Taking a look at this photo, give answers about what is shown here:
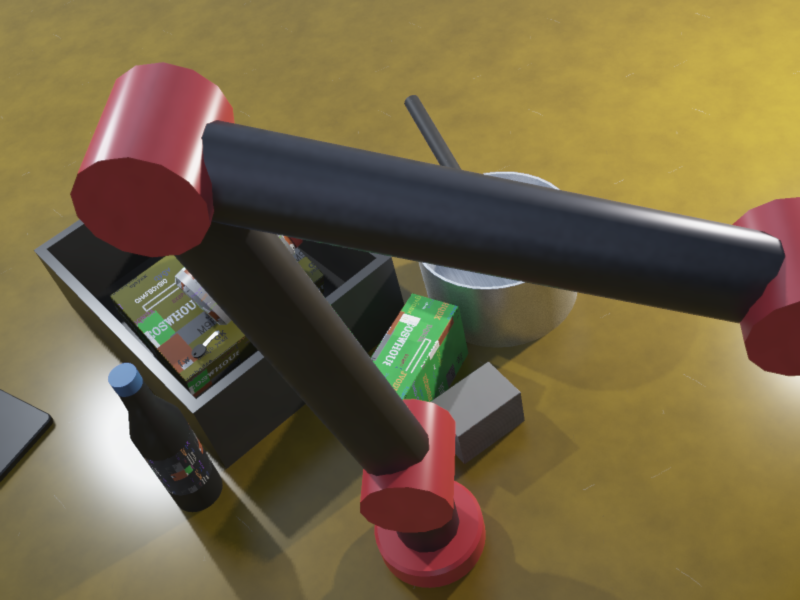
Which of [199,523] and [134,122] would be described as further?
[199,523]

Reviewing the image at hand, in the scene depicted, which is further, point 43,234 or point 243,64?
point 243,64

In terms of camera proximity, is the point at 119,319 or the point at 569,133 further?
the point at 569,133

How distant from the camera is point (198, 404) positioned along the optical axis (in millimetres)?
1066

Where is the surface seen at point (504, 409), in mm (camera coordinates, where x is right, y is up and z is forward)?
(117, -123, 1076)

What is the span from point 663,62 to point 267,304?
1.017m

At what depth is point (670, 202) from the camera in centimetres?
130.4

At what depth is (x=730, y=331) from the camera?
3.769 ft

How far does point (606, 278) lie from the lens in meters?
0.654

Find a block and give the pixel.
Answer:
(481,410)

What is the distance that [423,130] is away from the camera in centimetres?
129.2

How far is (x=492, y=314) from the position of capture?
3.754ft

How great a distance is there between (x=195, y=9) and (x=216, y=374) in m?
0.934

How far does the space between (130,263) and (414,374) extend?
53.7 centimetres

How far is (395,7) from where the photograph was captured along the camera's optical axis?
5.712 feet

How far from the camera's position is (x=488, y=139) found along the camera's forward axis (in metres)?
1.456

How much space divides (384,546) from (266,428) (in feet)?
0.777

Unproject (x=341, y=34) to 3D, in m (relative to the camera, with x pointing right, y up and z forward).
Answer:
(-0.105, 0.475, 1.715)
